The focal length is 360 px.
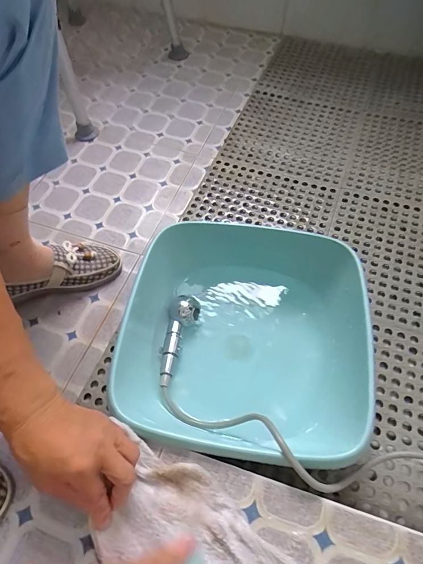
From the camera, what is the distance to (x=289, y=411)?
0.508 meters

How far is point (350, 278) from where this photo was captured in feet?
1.717

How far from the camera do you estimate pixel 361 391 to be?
1.591 feet

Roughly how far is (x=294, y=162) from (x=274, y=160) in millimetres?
45

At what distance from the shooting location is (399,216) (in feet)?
2.373

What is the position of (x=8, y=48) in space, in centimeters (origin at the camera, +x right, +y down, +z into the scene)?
(-19.8, -22.7, 34.8)

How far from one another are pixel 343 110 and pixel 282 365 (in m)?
0.746

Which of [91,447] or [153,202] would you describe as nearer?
[91,447]

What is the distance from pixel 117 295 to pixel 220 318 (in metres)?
0.195

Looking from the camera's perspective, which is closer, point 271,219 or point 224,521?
point 224,521

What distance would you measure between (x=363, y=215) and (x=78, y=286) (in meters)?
0.567

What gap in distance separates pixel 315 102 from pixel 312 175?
1.022ft

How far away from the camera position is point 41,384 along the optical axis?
35.2 centimetres

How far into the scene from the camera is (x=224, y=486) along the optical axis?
1.280ft

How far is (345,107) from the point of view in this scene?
0.946m

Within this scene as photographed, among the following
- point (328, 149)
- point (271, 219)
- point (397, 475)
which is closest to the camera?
point (397, 475)

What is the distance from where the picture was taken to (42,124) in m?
0.443

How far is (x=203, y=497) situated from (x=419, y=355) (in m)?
0.405

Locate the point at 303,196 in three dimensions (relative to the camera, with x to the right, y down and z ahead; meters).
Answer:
(0.196, -0.183, 0.766)

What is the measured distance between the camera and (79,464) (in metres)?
0.321

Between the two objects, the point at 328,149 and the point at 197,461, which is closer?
the point at 197,461

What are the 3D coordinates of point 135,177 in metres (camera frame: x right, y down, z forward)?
(-0.170, -0.235, 0.804)

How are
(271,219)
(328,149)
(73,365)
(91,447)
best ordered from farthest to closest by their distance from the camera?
(328,149) → (271,219) → (73,365) → (91,447)
